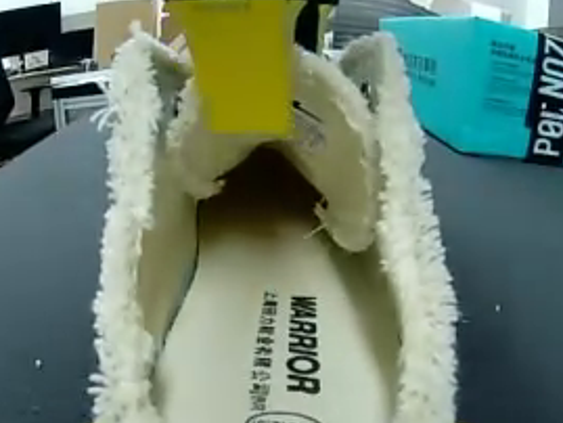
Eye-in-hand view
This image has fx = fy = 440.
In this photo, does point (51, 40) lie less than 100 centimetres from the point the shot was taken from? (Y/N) N
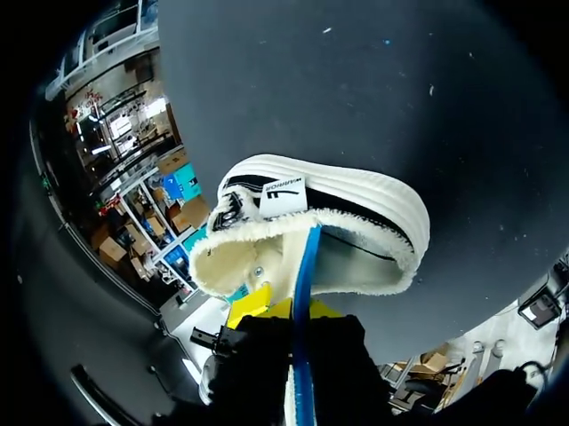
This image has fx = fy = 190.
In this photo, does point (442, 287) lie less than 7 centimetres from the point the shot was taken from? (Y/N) N
